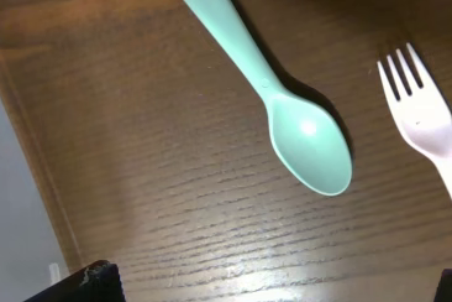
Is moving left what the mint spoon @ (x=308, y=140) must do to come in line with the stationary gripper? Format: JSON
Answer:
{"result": true}
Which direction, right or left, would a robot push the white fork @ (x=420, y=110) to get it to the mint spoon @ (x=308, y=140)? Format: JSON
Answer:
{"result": "left"}
